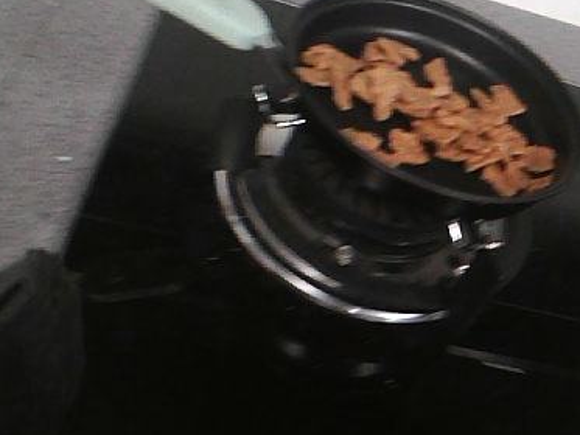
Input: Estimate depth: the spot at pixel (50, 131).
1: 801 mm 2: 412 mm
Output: 2
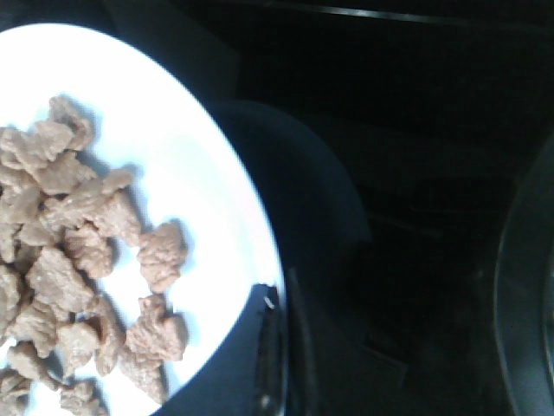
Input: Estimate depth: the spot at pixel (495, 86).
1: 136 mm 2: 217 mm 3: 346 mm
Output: 1
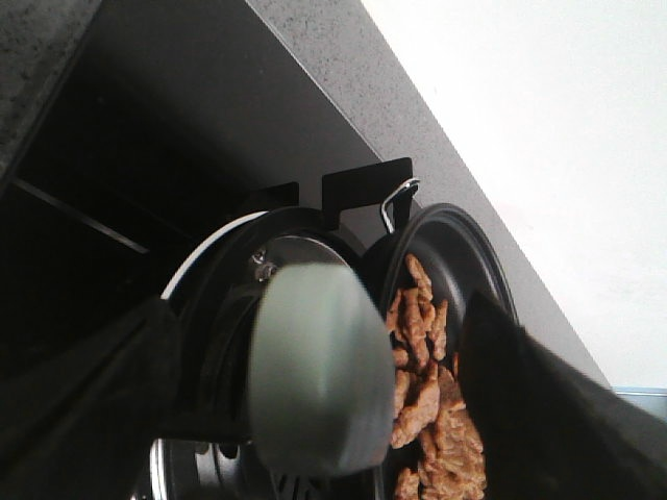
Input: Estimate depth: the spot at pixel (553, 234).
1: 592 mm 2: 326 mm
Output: 1
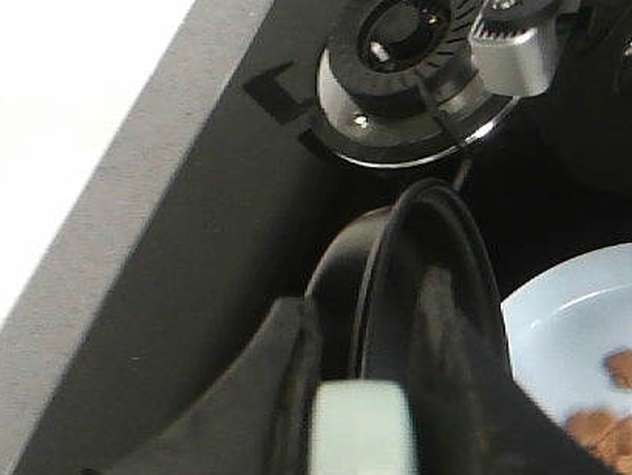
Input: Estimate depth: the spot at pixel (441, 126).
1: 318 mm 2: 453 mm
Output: 2
